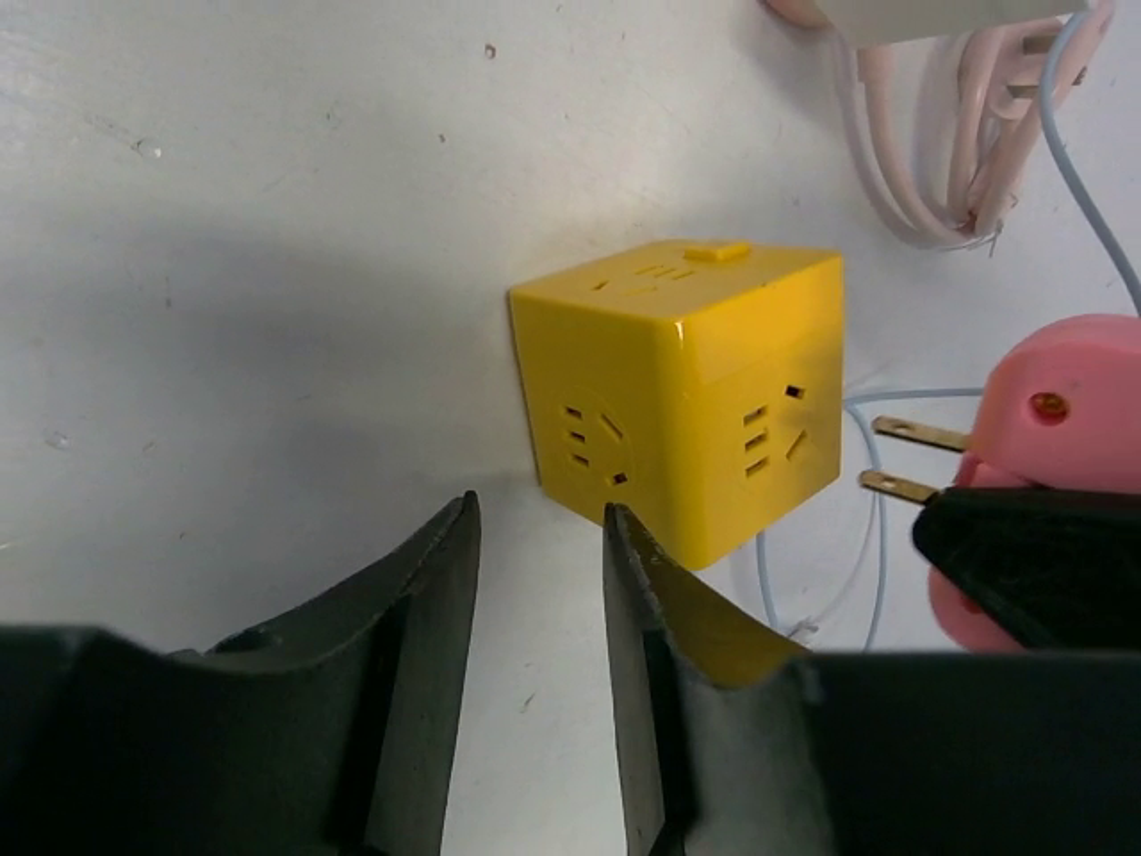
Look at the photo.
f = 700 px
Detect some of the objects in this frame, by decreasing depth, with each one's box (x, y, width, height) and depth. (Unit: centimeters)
light blue cable: [756, 387, 226, 264], 29.0 cm
pink power cord: [767, 0, 349, 248], 27.6 cm
yellow cube power socket: [510, 241, 333, 330], 13.7 cm

